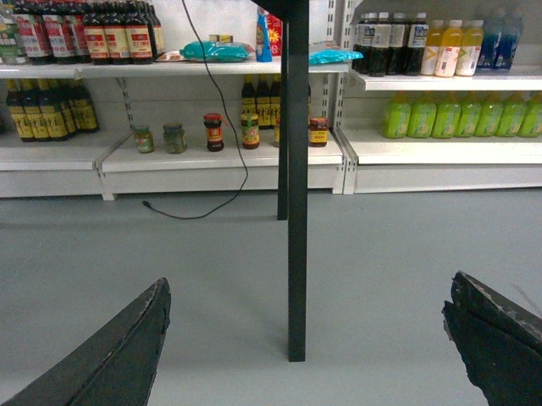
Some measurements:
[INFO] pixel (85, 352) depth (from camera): 7.1 cm
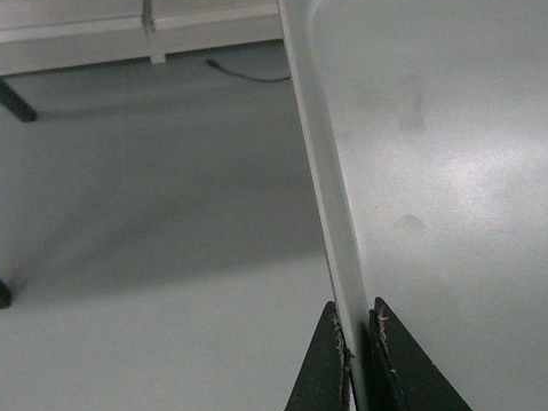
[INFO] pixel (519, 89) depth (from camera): 12.5 cm
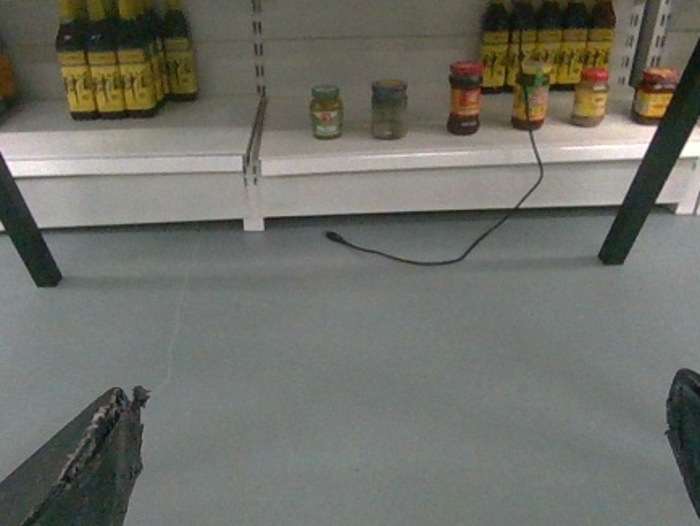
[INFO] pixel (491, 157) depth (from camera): 126.2 cm
